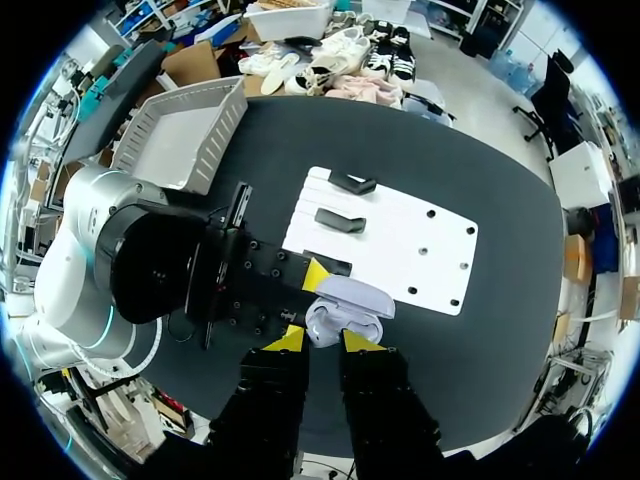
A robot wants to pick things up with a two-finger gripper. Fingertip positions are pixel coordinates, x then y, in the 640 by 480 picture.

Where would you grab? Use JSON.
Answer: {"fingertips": [[335, 239], [343, 211]]}

